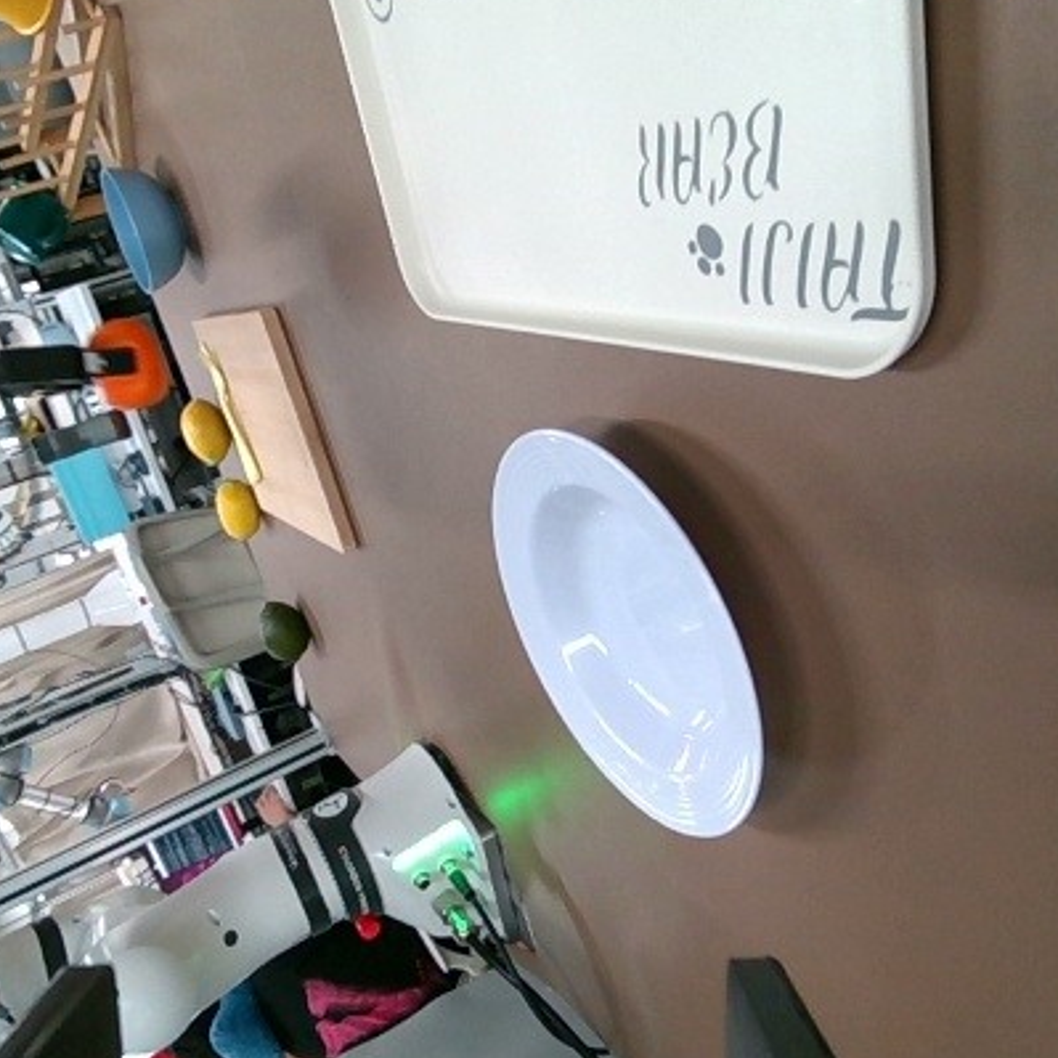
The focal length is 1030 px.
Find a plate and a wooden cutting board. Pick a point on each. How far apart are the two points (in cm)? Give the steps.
Plate: at (621, 616), depth ≈ 55.0 cm
Wooden cutting board: at (242, 346), depth ≈ 102.2 cm
Offset across the image ≈ 41.3 cm
Depth offset = 102.2 − 55.0 = 47.2 cm
Distance = √(offset across the image² + depth offset²) = √(41.3² + 47.2²) = 62.7 cm
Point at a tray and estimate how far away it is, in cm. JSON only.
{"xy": [656, 157], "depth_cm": 38.7}
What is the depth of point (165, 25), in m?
0.88
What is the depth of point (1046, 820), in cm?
34.9
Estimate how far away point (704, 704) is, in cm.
50.2
